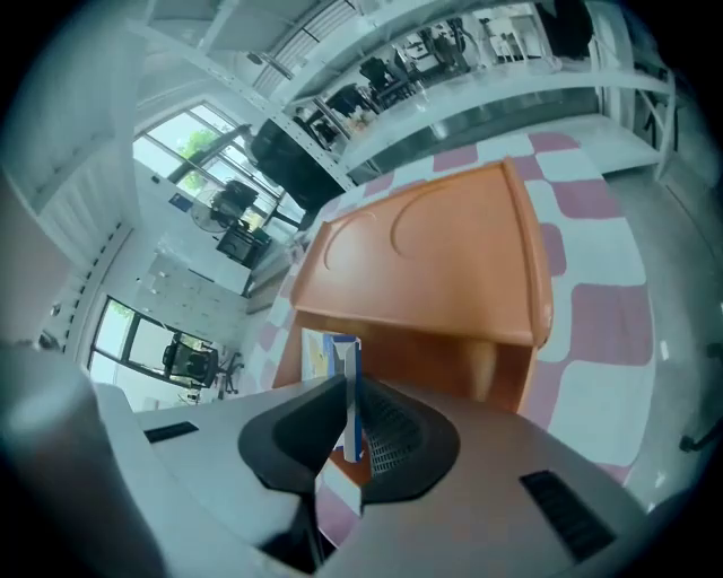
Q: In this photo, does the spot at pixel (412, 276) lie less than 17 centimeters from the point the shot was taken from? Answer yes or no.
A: yes
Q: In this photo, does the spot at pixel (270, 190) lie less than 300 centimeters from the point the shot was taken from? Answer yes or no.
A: no
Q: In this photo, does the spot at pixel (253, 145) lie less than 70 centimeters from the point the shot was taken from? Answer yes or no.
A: no
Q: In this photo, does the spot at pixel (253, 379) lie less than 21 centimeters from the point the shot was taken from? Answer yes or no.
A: no
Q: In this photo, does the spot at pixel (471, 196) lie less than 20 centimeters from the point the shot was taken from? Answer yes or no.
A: yes
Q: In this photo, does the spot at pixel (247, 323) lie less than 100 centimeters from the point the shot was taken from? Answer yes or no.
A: no
